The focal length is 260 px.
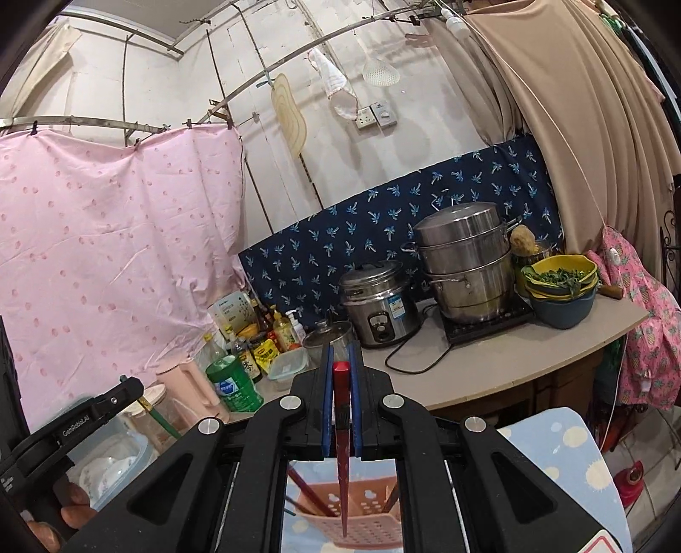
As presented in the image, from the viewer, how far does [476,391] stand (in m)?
0.508

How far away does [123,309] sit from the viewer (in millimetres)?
595

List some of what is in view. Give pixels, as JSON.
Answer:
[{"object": "table", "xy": [562, 464]}]

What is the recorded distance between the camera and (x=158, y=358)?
0.697 metres

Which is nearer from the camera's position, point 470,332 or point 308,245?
point 470,332

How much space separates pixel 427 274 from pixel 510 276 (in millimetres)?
262

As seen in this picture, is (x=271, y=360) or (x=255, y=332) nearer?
(x=271, y=360)

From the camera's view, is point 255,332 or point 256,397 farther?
point 255,332

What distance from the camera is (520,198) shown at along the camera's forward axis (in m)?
0.810

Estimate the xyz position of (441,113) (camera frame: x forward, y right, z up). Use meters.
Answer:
(0.934, 0.442, 0.770)

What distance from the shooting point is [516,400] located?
0.598 meters

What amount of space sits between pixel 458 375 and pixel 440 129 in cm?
99.8

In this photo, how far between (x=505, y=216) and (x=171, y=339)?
1336 mm

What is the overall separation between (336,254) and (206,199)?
629 millimetres

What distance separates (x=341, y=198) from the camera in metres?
1.148

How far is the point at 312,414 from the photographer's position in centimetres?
7.5

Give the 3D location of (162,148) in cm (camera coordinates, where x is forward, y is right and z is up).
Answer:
(82.1, -77.2, 59.1)

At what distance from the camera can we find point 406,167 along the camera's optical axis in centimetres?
104.6
